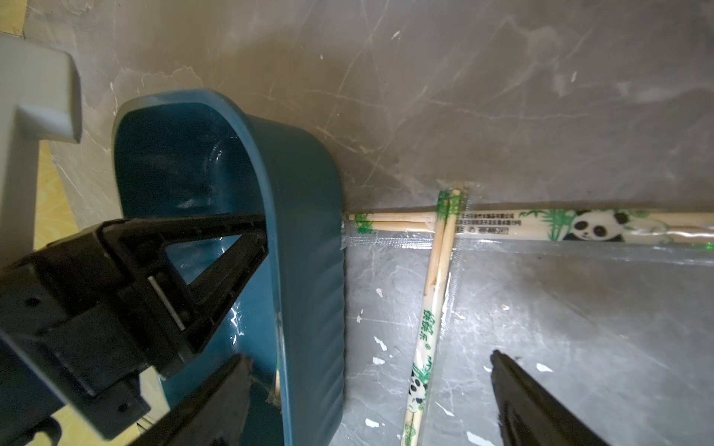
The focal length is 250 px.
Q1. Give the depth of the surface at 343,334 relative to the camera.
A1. Its depth is about 7.2 in.

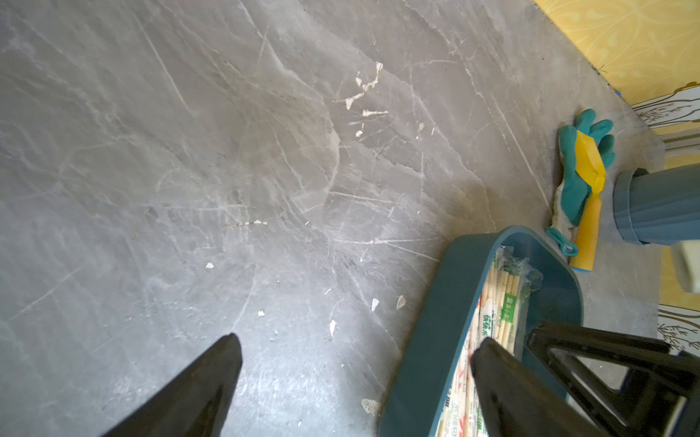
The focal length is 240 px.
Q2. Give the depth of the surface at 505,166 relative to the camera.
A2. Its depth is about 12.3 in.

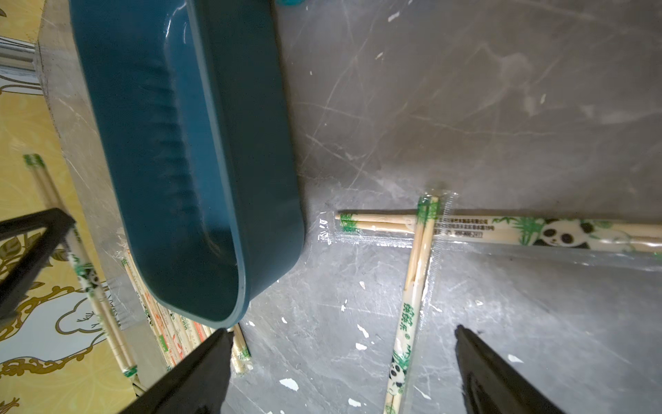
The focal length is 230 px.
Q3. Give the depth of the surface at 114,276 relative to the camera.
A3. Its depth is about 18.7 in.

